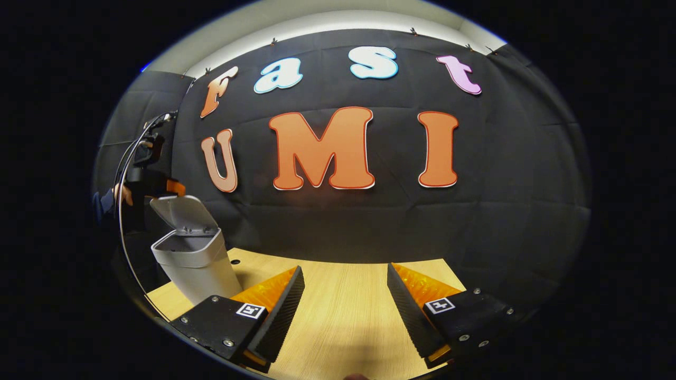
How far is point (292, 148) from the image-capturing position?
547 mm

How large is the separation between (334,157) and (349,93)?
0.269m

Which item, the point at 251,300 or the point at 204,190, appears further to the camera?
the point at 204,190

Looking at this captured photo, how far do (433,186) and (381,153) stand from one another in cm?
22.3

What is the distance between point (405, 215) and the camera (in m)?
0.560

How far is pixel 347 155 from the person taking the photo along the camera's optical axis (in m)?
0.526

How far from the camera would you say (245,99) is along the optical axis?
0.540 m

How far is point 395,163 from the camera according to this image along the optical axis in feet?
1.692

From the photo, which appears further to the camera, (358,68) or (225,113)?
(225,113)

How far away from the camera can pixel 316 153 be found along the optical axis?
53.8cm

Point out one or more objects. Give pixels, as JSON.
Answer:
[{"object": "bin", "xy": [198, 262]}]

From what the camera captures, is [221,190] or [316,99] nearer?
[316,99]

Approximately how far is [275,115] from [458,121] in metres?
0.675

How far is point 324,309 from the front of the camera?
400mm

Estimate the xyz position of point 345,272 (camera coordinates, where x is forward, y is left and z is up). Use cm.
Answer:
(60.6, -2.2, -34.8)

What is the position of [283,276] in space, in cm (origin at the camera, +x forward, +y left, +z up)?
(12.2, 4.7, -7.8)

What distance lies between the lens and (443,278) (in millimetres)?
470

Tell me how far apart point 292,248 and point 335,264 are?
0.202 m
